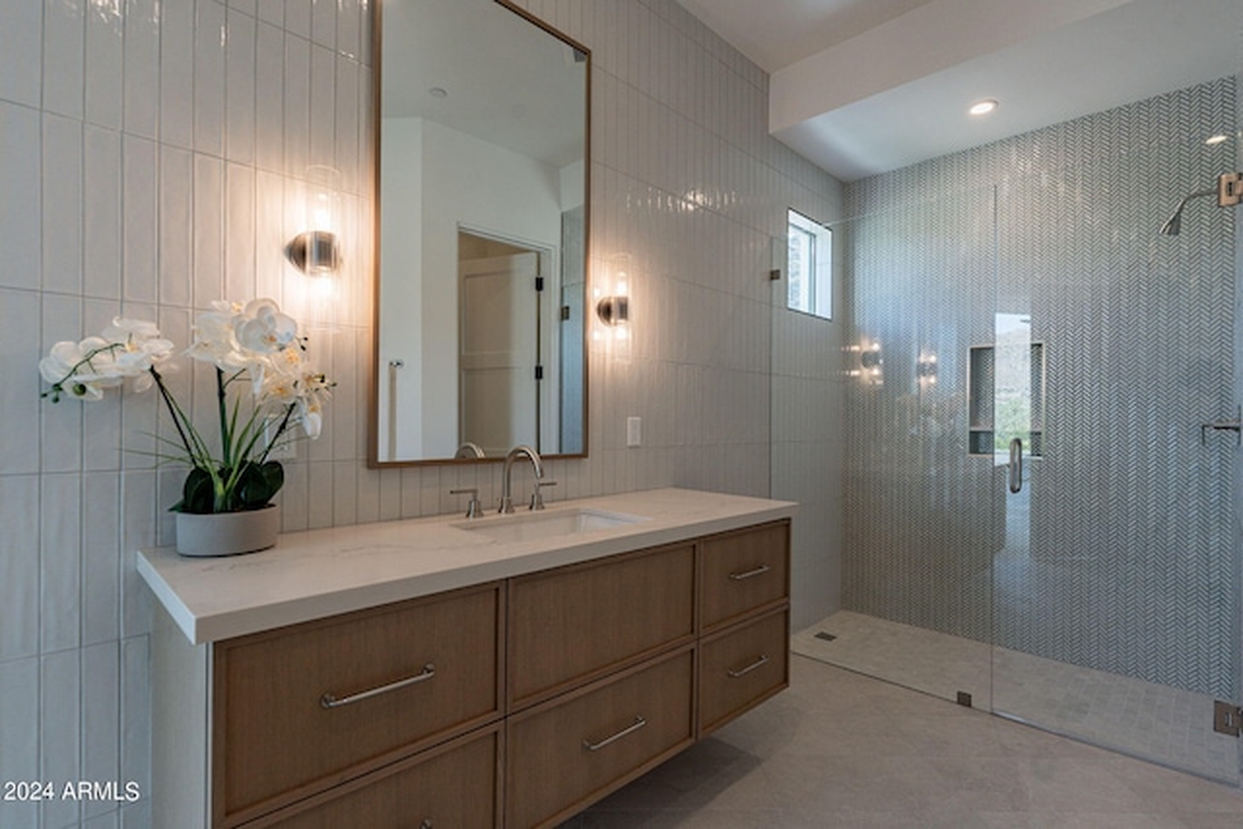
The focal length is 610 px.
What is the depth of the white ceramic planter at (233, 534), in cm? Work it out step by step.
Edges: (175, 536), (279, 528)
Real size ≈ 20.8 cm
Apparent size = √((279 - 175)² + (536 - 528)²) = 104 px
Depth = focal length · real size / apparent size = 610 · 20.8 / 104 = 122.0 cm
